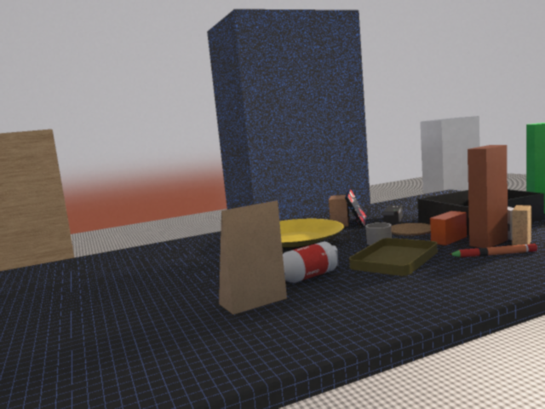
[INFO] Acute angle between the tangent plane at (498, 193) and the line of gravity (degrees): 0
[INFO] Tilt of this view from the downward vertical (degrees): 80
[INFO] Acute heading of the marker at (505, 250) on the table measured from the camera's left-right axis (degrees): 2
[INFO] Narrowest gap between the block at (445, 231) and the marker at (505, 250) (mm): 71
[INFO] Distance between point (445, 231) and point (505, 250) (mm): 112
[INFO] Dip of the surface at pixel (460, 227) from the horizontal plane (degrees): 90
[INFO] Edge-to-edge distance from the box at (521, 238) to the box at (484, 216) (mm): 13
